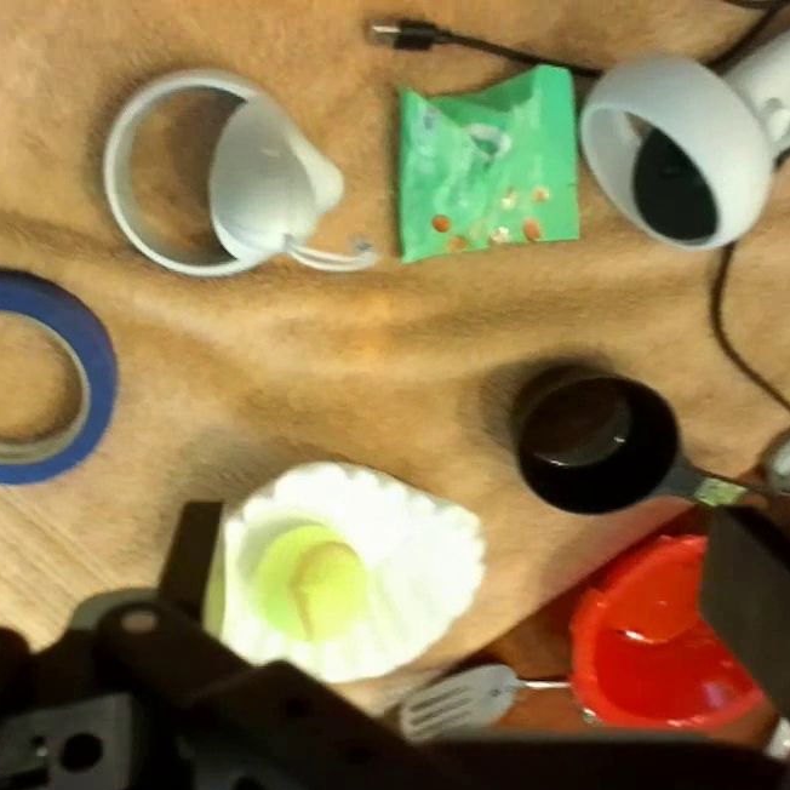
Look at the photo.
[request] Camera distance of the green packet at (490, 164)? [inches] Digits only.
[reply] 16.4
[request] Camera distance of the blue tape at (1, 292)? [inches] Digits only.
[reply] 16.6
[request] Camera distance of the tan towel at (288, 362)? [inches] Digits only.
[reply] 18.5
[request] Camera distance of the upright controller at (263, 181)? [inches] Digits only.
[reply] 13.0
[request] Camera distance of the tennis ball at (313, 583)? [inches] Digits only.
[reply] 18.8
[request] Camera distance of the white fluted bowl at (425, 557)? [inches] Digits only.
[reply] 19.6
